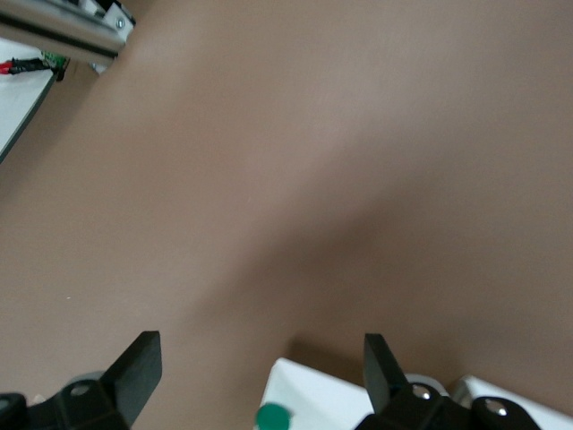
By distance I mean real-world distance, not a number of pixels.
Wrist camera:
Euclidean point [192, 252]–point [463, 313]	34 centimetres
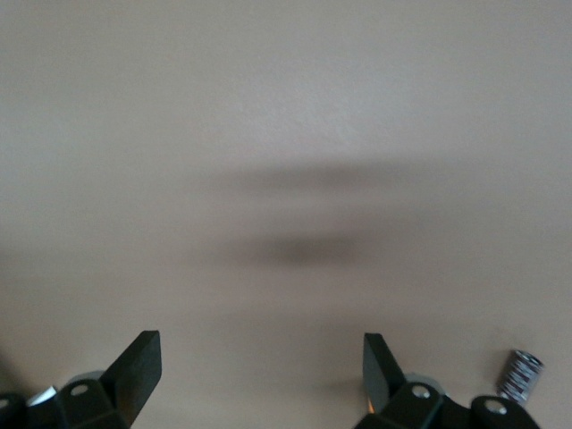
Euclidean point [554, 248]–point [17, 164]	66 centimetres
